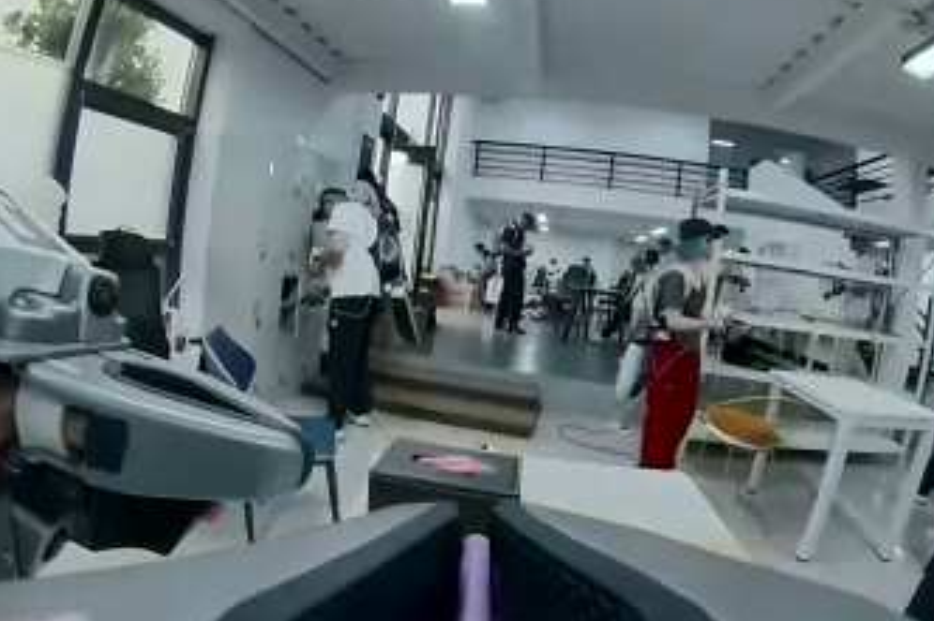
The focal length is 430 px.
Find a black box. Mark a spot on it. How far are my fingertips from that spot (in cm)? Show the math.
Where the fingertips would meet: at (455, 501), depth ≈ 10.7 cm
Black box: at (414, 473), depth ≈ 55.4 cm
Ahead = object depth - fingertip depth = 55.4 - 10.7 = 44.7 cm
Right of the fingertips ≈ -8.4 cm
Down from the fingertips ≈ 18.3 cm
Straight-line distance = √(ahead² + right² + down²) = √(44.7² + (-8.4)² + 18.3²) = 49.0 cm
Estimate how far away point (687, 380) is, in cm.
213.7
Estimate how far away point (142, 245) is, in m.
1.790
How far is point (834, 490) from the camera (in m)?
1.423
